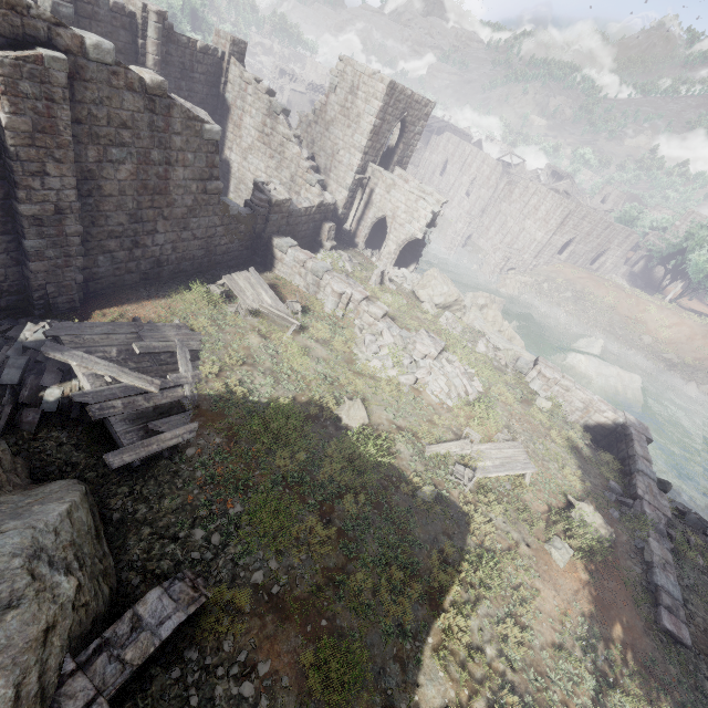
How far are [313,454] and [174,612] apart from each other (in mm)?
4822

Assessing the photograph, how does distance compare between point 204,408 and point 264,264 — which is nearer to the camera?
point 204,408

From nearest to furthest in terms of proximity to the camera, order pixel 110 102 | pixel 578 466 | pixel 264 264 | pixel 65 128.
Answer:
pixel 65 128, pixel 110 102, pixel 578 466, pixel 264 264

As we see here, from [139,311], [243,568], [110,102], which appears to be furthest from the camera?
[139,311]

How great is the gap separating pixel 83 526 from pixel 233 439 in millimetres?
3771

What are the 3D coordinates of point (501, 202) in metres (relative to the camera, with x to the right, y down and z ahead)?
(19.41, -19.85, 46.53)

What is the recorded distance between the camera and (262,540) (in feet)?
24.4

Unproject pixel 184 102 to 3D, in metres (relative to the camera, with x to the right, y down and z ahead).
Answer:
(-5.56, -8.24, 11.59)

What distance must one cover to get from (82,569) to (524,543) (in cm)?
1035

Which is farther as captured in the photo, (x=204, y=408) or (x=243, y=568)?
(x=204, y=408)

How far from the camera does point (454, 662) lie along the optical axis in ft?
23.6

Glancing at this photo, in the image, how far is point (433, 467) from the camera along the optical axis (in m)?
11.2

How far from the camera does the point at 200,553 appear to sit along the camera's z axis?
23.7 ft

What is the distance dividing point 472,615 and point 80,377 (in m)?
10.5

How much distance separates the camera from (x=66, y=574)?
17.6 feet

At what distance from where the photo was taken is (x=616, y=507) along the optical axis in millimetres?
12391

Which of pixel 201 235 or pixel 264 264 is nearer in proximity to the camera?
pixel 201 235

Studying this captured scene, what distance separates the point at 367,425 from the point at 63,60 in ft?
38.7

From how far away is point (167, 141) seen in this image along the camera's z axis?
36.2 ft

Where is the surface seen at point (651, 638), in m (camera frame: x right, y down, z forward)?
(7.56, 7.25, 9.01)

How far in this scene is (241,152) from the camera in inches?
871

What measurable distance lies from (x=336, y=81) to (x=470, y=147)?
37217mm

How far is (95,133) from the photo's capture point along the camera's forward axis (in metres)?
9.40
